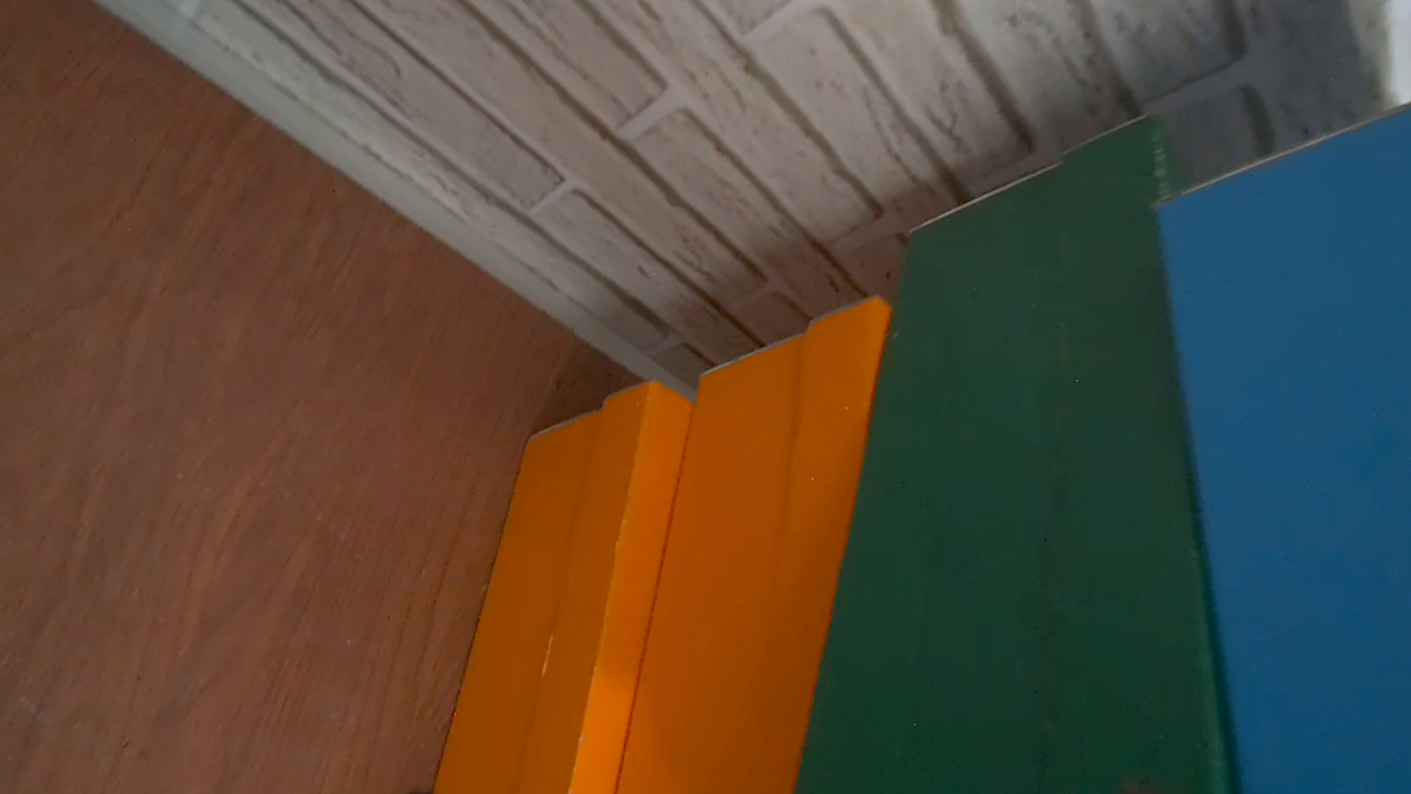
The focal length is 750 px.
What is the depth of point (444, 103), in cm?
40.7
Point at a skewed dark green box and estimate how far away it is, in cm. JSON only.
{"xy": [1020, 654], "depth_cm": 20.8}
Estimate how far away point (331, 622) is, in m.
0.352
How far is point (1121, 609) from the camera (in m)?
0.195
